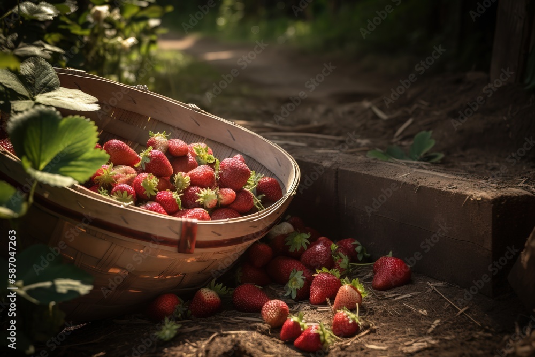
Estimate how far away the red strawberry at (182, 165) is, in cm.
119.4
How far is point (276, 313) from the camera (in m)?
1.106
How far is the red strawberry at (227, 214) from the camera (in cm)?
115.6
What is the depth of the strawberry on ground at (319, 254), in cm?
119.2
